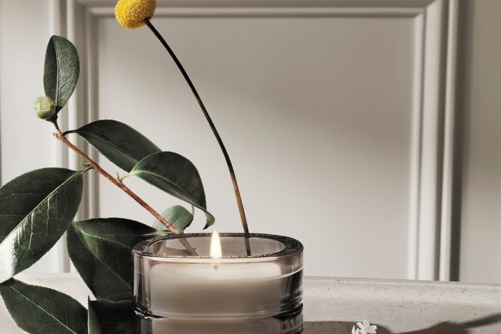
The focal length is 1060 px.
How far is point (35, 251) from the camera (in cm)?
62.7
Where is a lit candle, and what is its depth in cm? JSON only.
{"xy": [212, 318], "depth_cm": 60.5}
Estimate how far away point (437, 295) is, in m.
0.858
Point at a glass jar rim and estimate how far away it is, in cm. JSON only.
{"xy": [280, 254], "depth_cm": 61.5}
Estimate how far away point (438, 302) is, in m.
0.851
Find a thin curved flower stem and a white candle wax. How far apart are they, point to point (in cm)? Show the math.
Thin curved flower stem: pixel (210, 125), depth: about 62.2 cm
White candle wax: pixel (214, 288), depth: about 60.4 cm
Gap across the image: about 9.5 cm
Depth gap = 62.2 - 60.4 = 1.8 cm
Total distance = sqrt(gap across the image^2 + depth gap^2) = sqrt(9.5^2 + 1.8^2) = 9.7 cm
